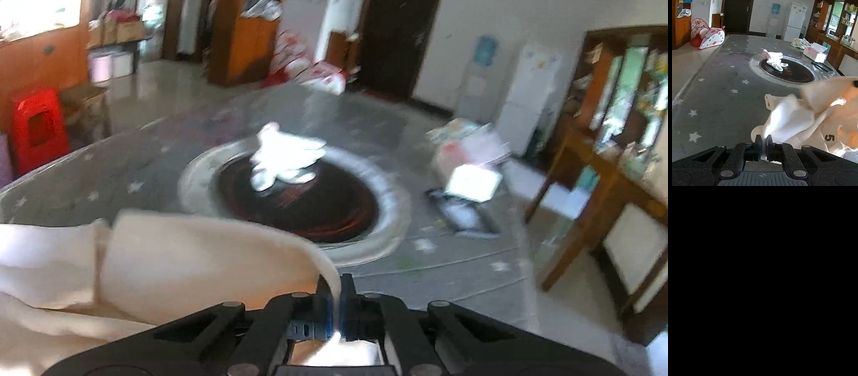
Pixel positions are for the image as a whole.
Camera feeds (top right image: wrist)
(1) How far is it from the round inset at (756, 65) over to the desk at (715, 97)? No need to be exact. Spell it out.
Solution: twenty-four centimetres
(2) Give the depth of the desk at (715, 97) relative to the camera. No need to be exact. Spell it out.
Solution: thirty centimetres
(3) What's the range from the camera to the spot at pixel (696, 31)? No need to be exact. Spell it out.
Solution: two hundred seventy-eight centimetres
